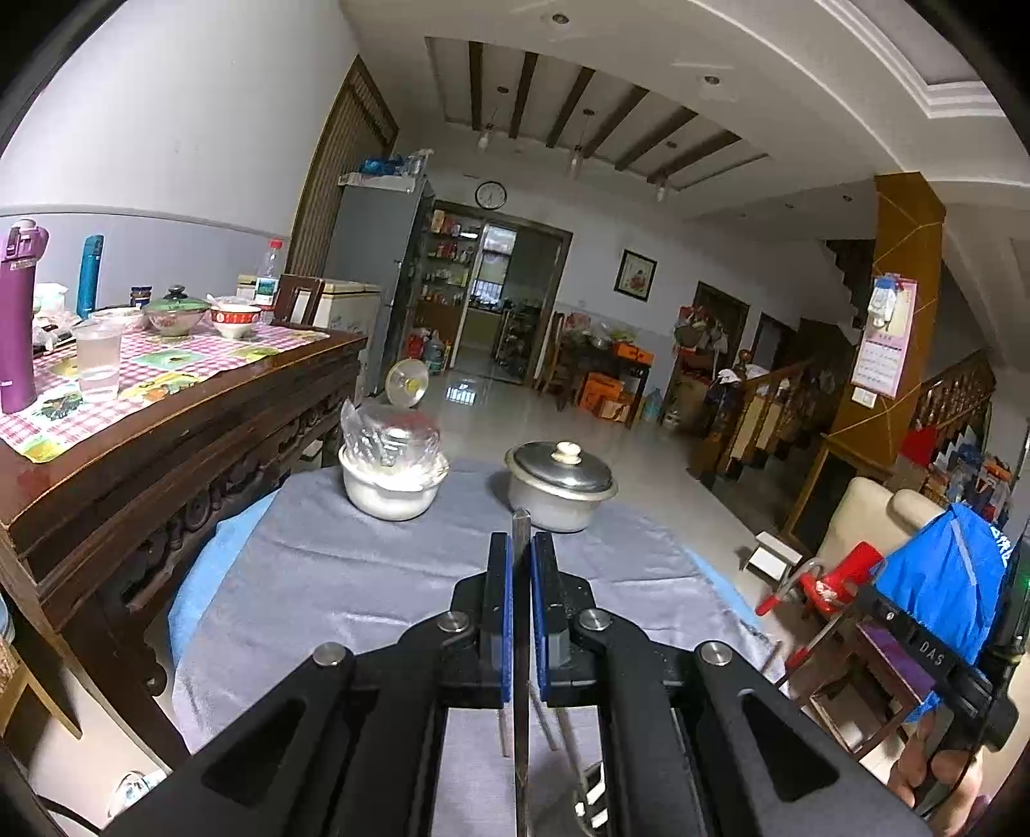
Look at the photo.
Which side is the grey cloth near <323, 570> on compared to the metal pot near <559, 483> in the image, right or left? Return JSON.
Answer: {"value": "left"}
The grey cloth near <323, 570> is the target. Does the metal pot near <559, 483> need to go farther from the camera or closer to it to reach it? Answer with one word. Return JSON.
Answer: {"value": "closer"}
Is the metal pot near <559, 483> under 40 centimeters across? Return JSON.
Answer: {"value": true}
